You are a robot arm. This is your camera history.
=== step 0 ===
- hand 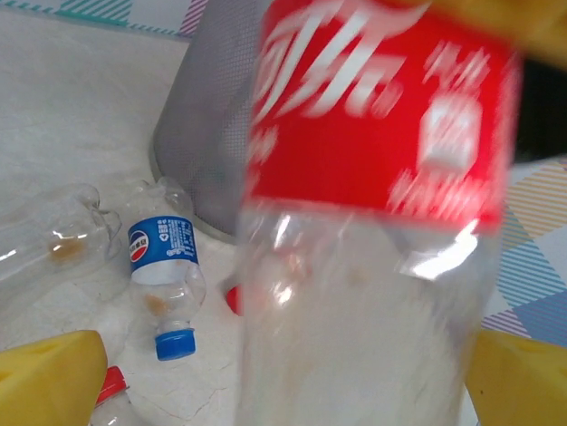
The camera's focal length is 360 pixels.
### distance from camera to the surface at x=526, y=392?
7.1 cm

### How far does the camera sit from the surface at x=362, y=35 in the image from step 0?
6.9 cm

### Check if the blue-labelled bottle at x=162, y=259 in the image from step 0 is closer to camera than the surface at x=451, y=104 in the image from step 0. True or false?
false

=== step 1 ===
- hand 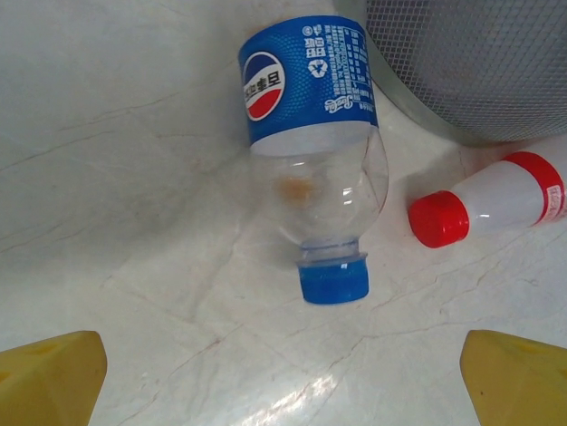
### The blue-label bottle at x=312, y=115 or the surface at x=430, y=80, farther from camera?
the surface at x=430, y=80

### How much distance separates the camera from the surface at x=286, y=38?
13.3 cm

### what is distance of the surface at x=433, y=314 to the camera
21.6 cm

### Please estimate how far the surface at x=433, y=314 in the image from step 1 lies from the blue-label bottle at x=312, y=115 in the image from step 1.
15.2 cm

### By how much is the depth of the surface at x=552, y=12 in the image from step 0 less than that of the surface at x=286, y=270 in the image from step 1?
12.7 cm

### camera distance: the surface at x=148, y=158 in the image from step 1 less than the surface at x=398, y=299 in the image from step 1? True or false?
true

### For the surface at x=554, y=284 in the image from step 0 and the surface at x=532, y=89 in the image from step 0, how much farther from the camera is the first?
42.0 cm

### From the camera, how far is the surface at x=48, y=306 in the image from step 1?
14.6 cm

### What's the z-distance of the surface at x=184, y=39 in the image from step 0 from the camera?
55.8 cm

